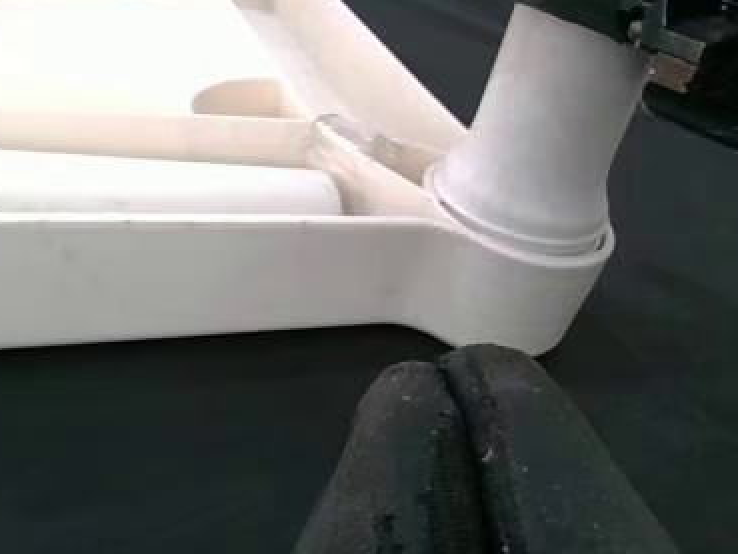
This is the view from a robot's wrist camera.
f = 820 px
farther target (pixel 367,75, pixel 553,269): pixel 367,75
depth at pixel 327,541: 6.6 cm
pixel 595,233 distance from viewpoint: 23.1 cm
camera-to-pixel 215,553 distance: 17.4 cm
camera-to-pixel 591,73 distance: 19.5 cm
